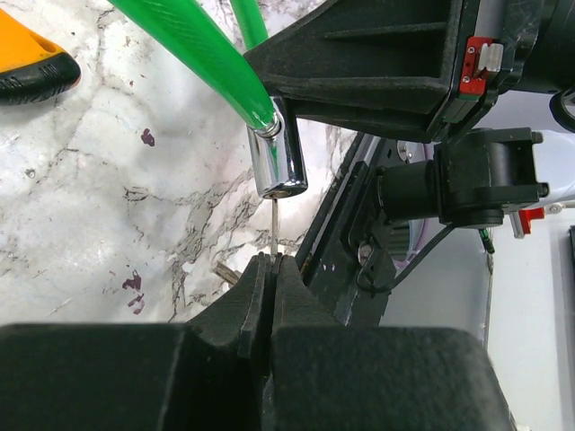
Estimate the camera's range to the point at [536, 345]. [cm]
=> about 202.8 centimetres
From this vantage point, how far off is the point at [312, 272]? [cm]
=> about 30.6 centimetres
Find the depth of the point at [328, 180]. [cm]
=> about 33.4 centimetres
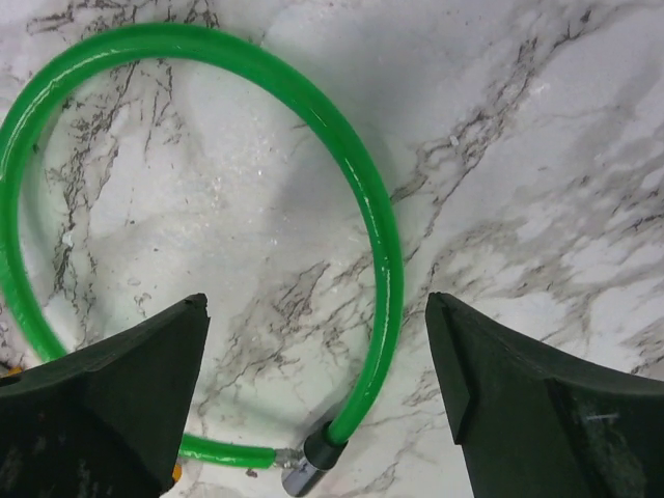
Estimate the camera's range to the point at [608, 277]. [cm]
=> about 18.6 centimetres
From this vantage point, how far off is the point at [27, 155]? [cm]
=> about 17.6 centimetres
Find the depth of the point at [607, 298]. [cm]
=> about 19.1 centimetres
